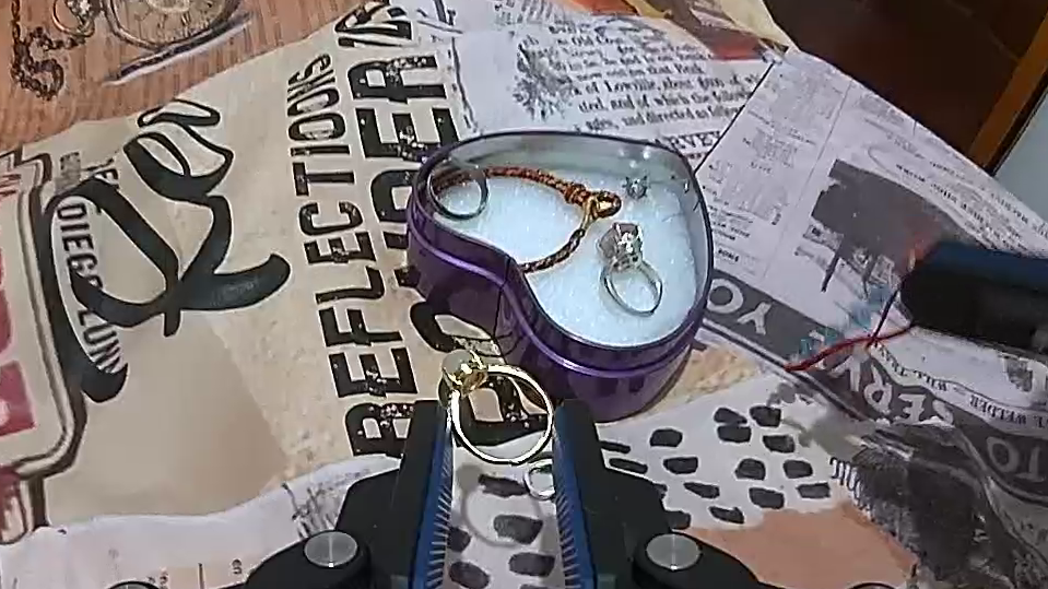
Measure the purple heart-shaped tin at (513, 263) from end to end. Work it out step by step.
True span ≈ 9.4 cm
Opposite edges: (407, 247), (708, 294)
Span in the image = √((708 - 407)² + (294 - 247)²) = 305 px
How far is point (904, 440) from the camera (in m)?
0.183
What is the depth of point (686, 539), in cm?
7.9
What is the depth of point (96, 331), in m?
0.210
